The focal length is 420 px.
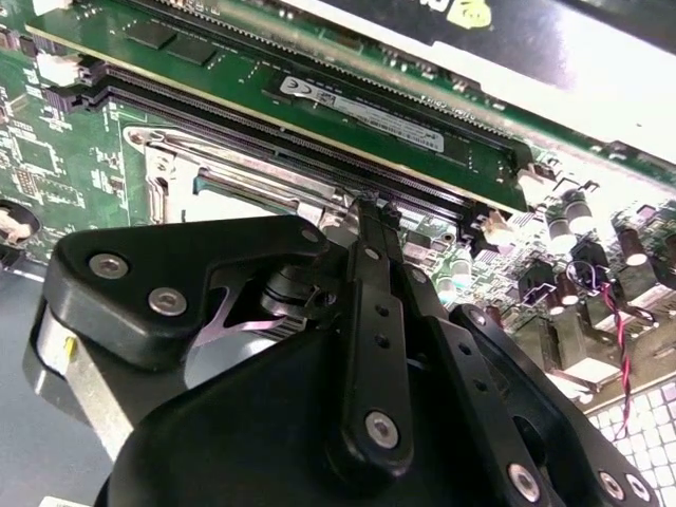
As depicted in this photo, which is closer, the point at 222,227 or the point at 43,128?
the point at 222,227

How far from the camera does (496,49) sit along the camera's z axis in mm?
50

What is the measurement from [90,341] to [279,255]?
44 millimetres

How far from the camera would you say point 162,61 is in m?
0.10

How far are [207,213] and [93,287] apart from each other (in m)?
0.11

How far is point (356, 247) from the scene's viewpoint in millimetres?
124

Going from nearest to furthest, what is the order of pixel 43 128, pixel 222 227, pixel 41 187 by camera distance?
pixel 222 227
pixel 43 128
pixel 41 187

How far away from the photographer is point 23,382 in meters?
0.20

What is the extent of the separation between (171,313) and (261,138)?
8.8 cm

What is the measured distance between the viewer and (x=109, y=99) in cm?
14.0

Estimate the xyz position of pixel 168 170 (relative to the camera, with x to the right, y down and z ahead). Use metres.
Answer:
(-0.063, -0.031, 0.158)

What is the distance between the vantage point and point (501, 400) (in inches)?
3.18

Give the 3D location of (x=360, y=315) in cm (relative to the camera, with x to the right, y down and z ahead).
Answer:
(0.5, 1.3, 8.6)

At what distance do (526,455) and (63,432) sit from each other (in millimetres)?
209

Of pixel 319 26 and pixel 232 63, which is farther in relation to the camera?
pixel 232 63

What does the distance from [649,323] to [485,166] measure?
0.328 ft

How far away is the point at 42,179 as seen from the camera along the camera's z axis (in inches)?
7.27

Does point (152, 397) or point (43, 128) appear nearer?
point (152, 397)

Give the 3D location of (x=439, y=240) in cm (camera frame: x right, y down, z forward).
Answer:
(4.2, -0.4, 16.8)

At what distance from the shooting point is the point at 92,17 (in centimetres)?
10.8

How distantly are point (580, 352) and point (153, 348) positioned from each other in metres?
0.16

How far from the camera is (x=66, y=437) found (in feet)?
0.63

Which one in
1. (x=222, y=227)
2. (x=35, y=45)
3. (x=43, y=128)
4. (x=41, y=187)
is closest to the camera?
(x=222, y=227)
